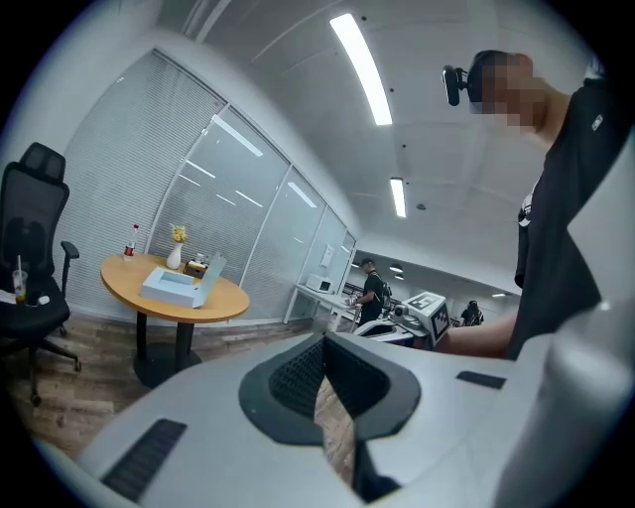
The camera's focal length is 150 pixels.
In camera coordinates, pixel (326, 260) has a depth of 11 feet.
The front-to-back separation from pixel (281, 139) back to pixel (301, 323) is 4 feet.
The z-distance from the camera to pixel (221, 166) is 4 feet.
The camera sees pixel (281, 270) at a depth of 7 feet.
